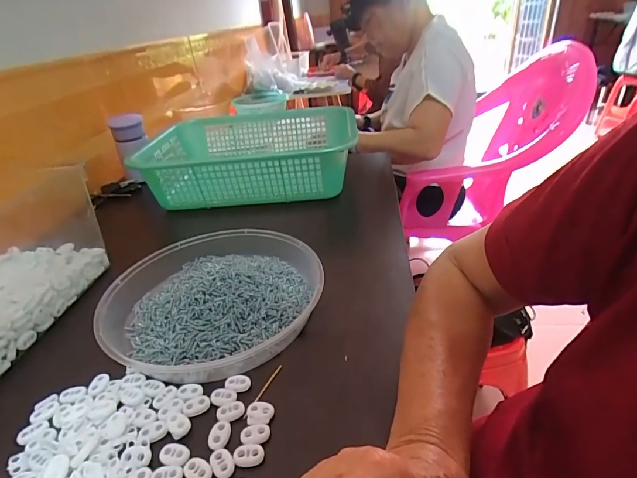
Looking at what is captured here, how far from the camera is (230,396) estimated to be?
0.325 m

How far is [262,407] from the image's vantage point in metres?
0.314

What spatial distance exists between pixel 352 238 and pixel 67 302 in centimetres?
49.4

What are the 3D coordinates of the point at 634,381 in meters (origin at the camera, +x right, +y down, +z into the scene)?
(0.169, 0.076, 0.204)

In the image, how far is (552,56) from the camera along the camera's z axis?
1.186 m

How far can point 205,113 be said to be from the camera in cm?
167.2

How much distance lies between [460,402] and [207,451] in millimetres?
189

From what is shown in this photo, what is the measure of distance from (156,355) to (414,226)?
945 mm

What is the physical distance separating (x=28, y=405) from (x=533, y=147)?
1.148m

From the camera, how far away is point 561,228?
251 millimetres

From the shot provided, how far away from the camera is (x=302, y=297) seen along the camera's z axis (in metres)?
0.426

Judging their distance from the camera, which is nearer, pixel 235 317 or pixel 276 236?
pixel 235 317

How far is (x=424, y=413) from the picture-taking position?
0.808 feet

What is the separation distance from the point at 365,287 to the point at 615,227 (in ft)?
0.868

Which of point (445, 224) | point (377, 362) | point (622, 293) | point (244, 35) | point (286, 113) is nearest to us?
point (622, 293)

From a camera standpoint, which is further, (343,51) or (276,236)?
(343,51)

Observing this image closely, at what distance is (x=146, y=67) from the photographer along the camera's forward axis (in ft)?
3.538

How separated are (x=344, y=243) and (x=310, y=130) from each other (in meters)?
0.272

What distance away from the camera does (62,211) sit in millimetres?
660

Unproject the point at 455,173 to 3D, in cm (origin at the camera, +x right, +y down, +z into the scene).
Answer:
(38.2, -18.3, 106.2)

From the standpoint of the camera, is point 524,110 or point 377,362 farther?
point 524,110

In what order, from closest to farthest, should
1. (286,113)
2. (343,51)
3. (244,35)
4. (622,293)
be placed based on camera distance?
1. (622,293)
2. (286,113)
3. (244,35)
4. (343,51)

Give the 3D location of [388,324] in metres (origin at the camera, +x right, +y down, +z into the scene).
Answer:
(0.072, 0.088, 0.393)
